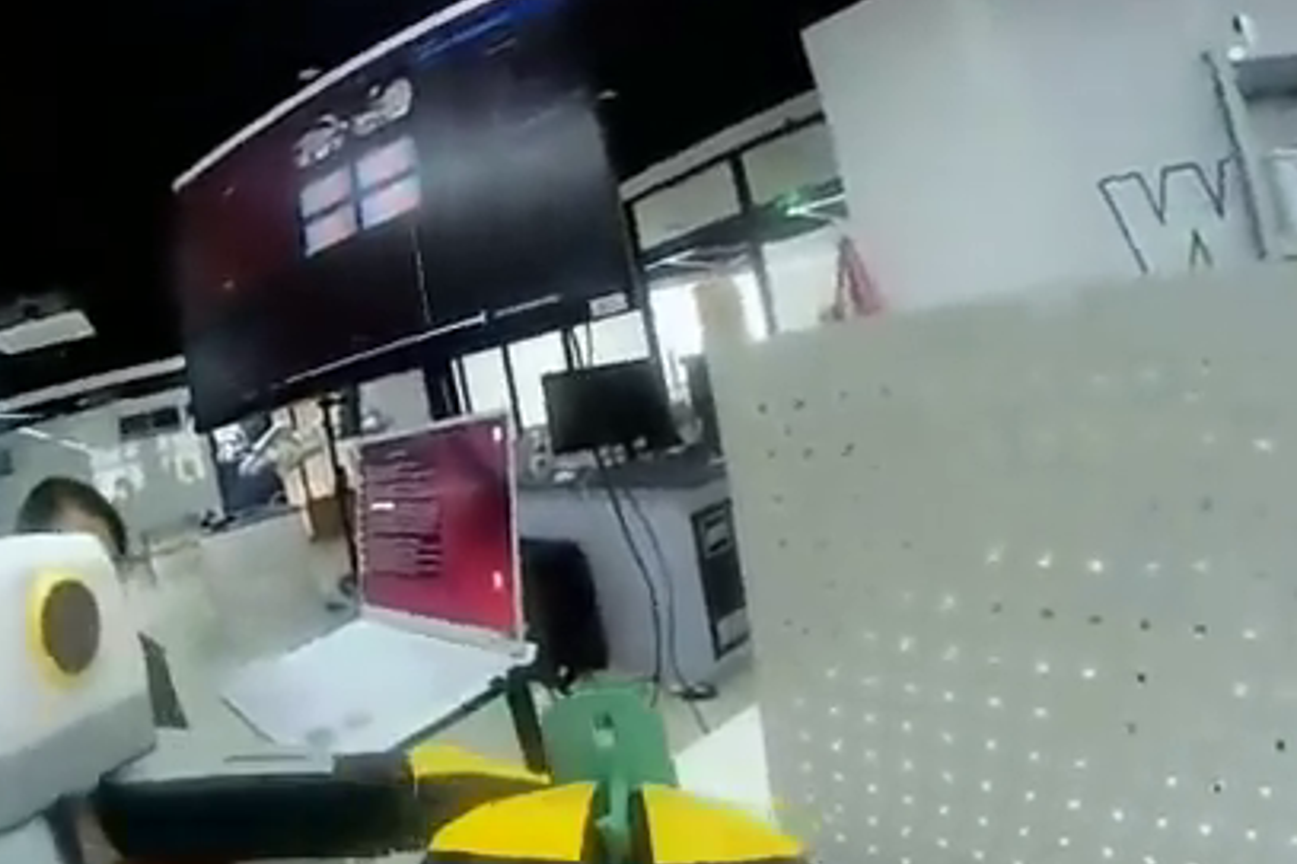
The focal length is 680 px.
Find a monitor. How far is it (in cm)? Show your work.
Pixel: (607, 406)
Endpoints: (603, 368), (616, 447)
Span in the image = sqrt((616 - 603)^2 + (447 - 368)^2) = 80 px
Physical span ≈ 36.1 cm
Distance from the camera = focal length * physical span / span in the image = 680 * 36.1 / 80 = 306.9 cm
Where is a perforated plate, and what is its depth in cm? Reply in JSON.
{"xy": [1174, 594], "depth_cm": 20.1}
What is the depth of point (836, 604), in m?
0.35
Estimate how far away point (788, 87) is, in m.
3.21
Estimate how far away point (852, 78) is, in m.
2.47
